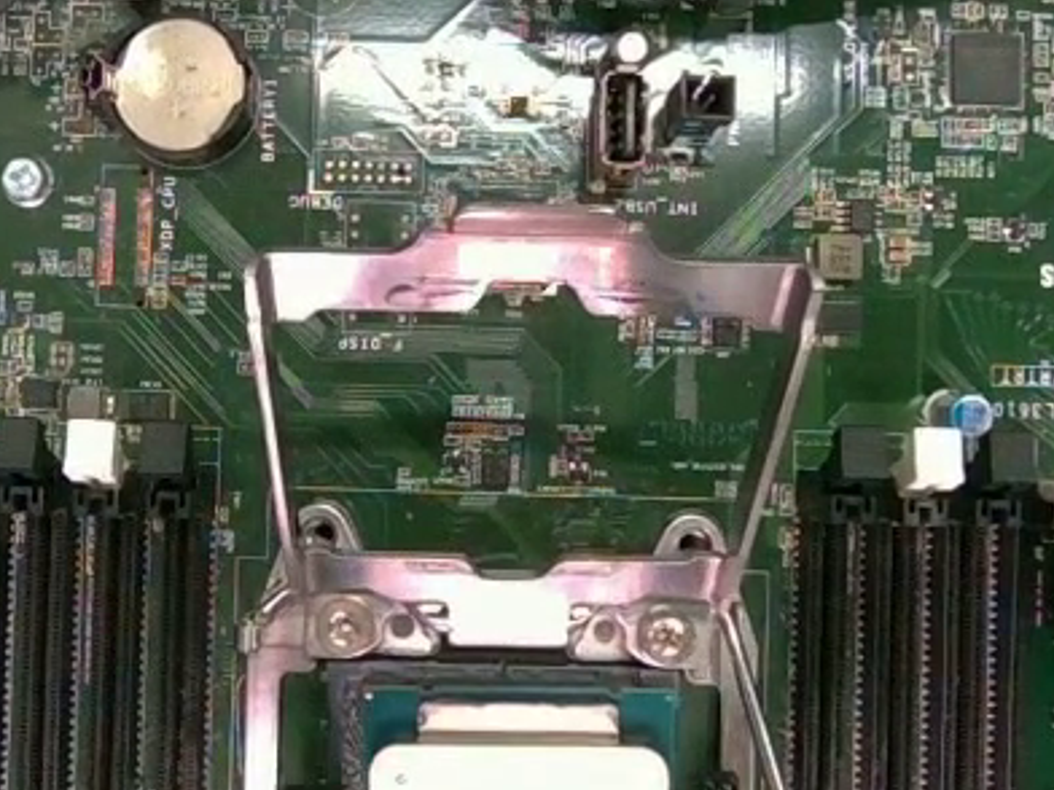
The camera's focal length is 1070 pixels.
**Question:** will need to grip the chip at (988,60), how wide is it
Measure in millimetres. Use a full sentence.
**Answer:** Measured across, the chip at (988,60) comes to 12 millimetres.

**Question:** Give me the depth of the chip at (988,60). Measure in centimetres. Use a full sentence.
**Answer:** The chip at (988,60) lies at roughly 16.3 centimetres from the camera.

